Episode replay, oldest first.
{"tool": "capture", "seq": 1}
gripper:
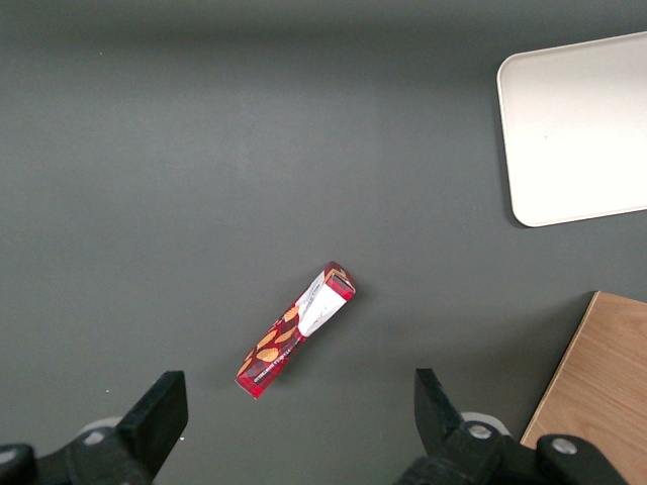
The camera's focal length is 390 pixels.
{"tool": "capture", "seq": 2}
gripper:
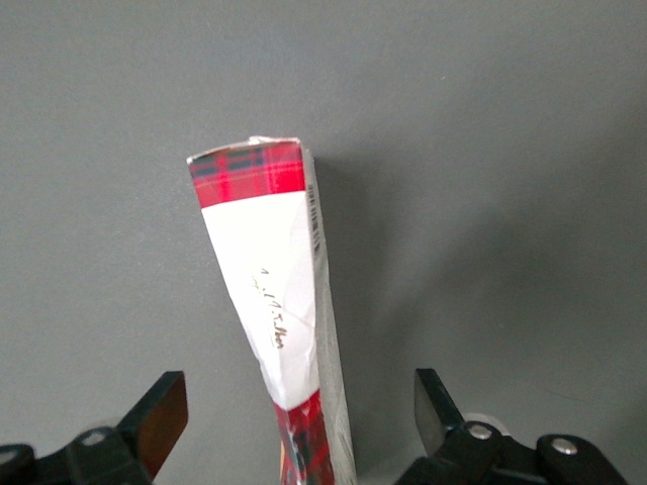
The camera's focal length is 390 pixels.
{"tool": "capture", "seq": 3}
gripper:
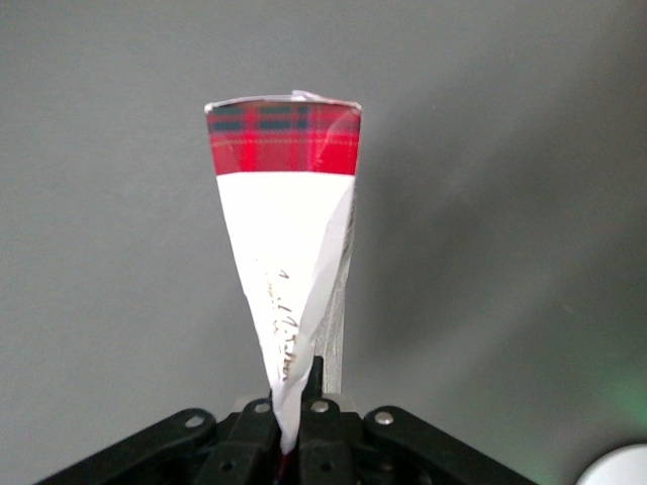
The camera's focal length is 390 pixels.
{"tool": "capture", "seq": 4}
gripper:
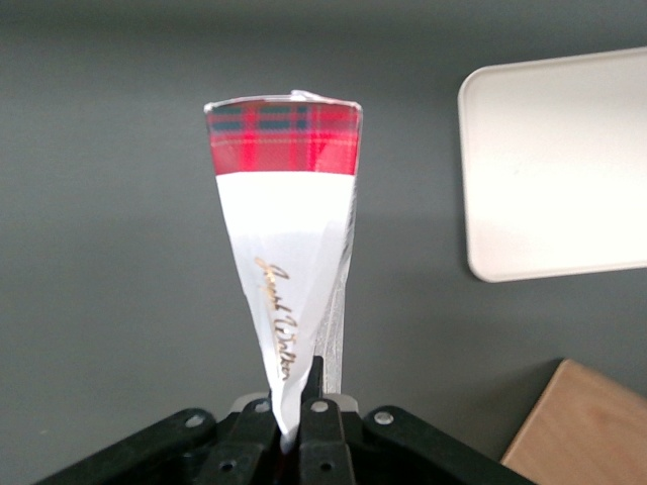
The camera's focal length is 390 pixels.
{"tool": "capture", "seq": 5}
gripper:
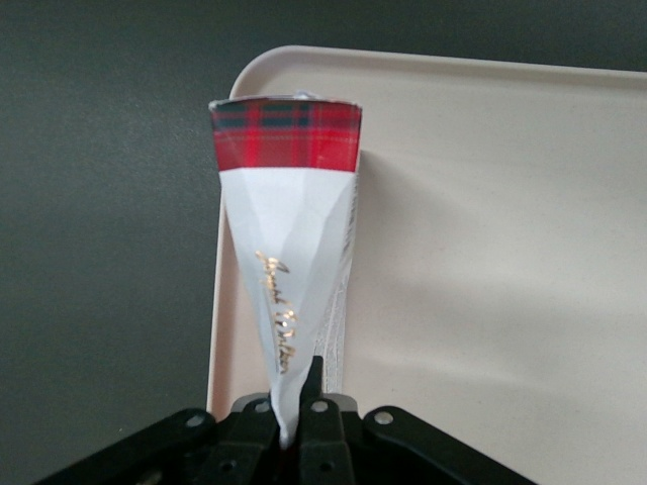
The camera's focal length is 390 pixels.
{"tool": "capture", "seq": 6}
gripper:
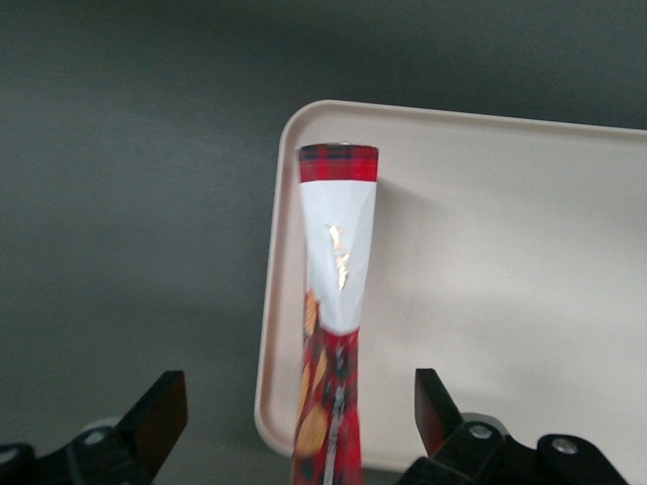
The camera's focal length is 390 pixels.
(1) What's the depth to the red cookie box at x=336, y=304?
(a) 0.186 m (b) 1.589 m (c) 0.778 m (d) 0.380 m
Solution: a
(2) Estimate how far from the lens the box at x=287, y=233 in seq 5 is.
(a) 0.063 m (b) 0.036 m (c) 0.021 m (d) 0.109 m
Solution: d
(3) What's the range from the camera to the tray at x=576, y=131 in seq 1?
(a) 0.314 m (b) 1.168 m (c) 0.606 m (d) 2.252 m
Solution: c
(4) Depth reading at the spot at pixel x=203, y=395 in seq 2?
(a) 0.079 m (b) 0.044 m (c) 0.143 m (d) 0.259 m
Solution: d
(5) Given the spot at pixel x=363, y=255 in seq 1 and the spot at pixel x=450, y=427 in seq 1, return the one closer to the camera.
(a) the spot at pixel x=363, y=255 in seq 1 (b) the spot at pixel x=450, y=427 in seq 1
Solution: b
